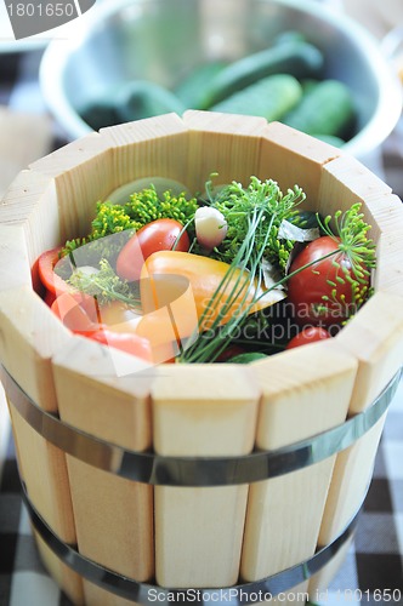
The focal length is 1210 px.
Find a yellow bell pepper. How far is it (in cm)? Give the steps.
Location: (199, 289)
Edges: (141, 278), (283, 297)
Size in pixels = √((283 - 141)² + (297 - 278)²) = 143 px
Actual size ≈ 9.0 cm
Distance from the camera = focal length × actual size / size in pixels = 1210 × 9.0 / 143 = 76.2 cm
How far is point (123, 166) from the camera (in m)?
0.839
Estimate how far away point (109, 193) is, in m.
0.851
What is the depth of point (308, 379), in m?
0.670
